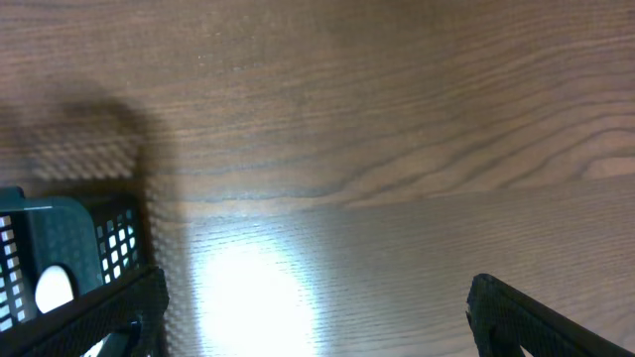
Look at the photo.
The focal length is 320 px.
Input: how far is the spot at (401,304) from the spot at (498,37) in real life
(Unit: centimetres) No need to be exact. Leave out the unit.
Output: 26
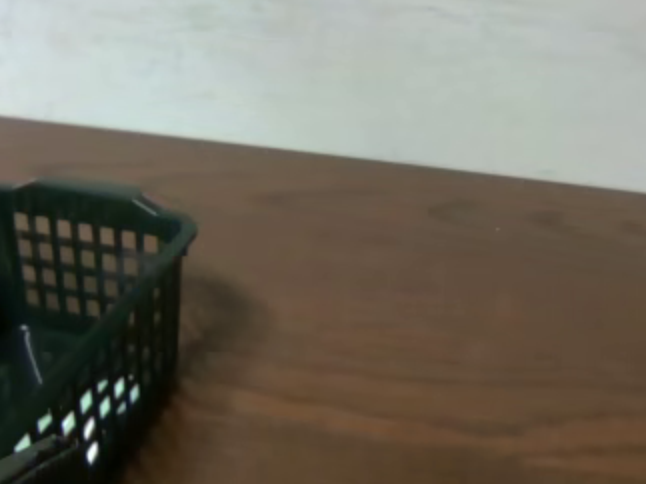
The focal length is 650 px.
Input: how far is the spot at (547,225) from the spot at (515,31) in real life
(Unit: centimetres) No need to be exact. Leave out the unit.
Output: 16
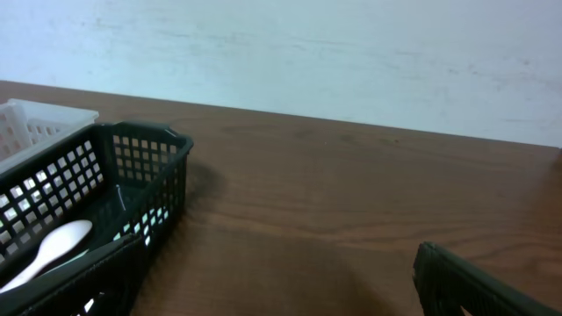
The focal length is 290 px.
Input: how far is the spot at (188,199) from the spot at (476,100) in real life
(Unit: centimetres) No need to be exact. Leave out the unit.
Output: 56
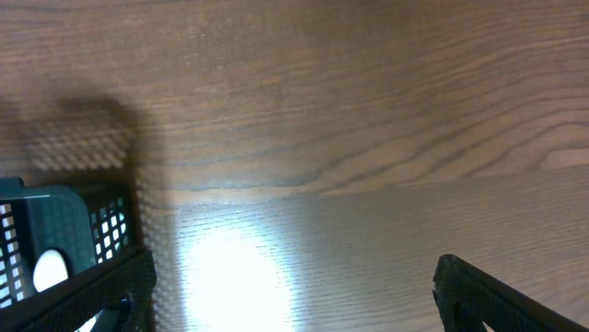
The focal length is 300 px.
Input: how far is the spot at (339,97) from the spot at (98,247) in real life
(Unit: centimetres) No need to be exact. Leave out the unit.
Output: 24
